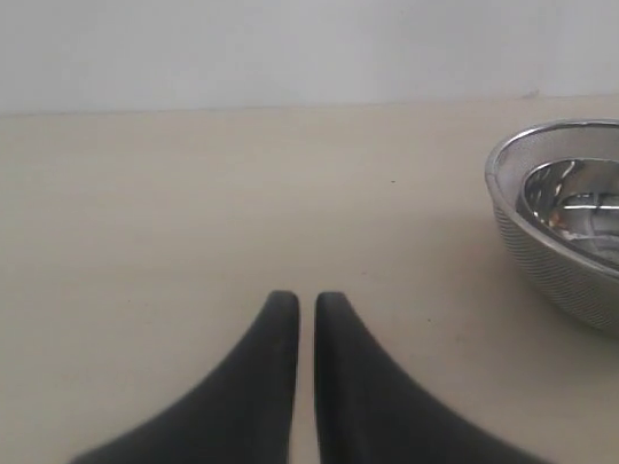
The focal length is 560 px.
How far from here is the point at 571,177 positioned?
44.3 cm

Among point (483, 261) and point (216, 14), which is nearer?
point (483, 261)

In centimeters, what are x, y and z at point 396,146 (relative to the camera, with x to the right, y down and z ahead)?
(9.3, -9.2, 59.8)

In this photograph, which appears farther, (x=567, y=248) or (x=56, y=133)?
(x=56, y=133)

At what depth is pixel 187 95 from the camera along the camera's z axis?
655mm

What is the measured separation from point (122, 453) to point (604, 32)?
0.757 m

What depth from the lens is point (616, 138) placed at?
46.0cm

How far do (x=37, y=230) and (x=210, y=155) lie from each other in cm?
18.0

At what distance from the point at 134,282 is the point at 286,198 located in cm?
15.7

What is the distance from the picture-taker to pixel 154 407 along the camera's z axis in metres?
0.323

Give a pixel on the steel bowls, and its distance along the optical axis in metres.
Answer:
[593, 228], 0.424 metres

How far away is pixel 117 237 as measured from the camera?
0.457 metres

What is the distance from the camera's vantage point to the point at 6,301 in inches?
15.54

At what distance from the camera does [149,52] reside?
2.024 feet

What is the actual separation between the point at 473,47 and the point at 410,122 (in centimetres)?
12.0

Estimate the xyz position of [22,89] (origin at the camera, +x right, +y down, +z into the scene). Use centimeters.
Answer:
(-31.9, -15.8, 62.8)

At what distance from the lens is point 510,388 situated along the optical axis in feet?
1.096
